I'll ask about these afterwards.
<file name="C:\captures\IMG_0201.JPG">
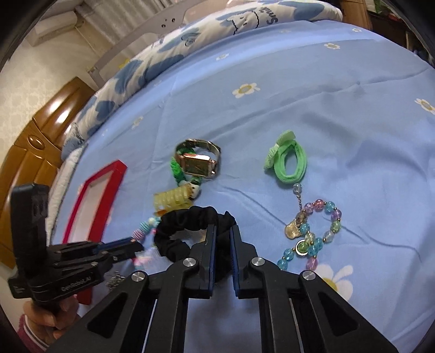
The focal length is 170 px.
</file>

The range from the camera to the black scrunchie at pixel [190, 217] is 14cm.
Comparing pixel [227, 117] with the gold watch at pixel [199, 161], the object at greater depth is pixel [227, 117].
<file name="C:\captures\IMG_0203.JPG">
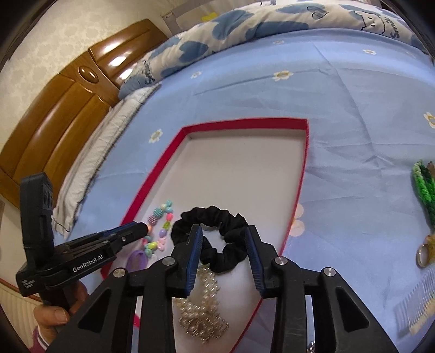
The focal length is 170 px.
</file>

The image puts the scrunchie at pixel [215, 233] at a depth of 17cm.
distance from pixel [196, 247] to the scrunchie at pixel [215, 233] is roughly 7cm
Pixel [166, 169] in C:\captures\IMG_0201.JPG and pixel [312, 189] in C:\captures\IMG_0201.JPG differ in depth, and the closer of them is pixel [312, 189] in C:\captures\IMG_0201.JPG.
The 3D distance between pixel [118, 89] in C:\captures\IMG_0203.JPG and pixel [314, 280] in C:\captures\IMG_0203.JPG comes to 125cm.
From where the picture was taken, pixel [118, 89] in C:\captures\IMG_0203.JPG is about 81cm away.
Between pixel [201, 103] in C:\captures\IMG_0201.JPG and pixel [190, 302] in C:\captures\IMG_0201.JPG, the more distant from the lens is pixel [201, 103] in C:\captures\IMG_0201.JPG.
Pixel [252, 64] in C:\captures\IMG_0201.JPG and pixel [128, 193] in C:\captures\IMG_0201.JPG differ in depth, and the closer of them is pixel [128, 193] in C:\captures\IMG_0201.JPG.
